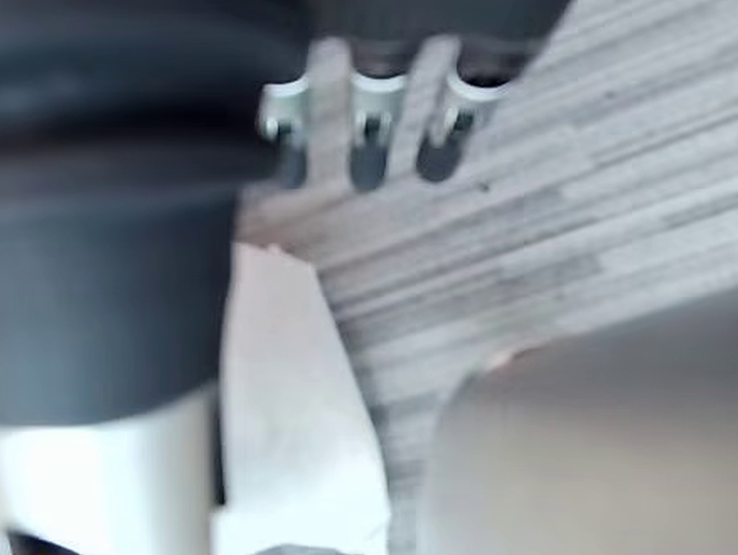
(1) From the camera's point of view, is the point at (108, 299) more than 13 cm away?
Options: No | Yes
Solution: No
(2) The point at (292, 228) or the point at (450, 31): which one is farther away from the camera?
Options: the point at (450, 31) | the point at (292, 228)
Solution: the point at (292, 228)
(3) Distance of the point at (531, 122) from the lens?
Options: 32.8 cm | 70.1 cm
Solution: 70.1 cm
(4) Need the camera-distance difference: the point at (347, 280) minus the point at (135, 533).
Options: 9.6 cm | 17.5 cm | 31.7 cm | 57.5 cm
Solution: 57.5 cm
(5) i need the depth for the point at (344, 535)
Options: 51.7 cm | 35.1 cm | 16.2 cm | 23.9 cm
Solution: 51.7 cm
(6) Tell me how far it is between the point at (450, 31) and the point at (292, 228).
Options: 67.3 cm | 44.1 cm
Solution: 67.3 cm
(7) What is the Euclidean distance between the point at (347, 280) and the point at (531, 122)?
Options: 20.4 cm | 48.0 cm | 31.3 cm | 73.7 cm
Solution: 31.3 cm
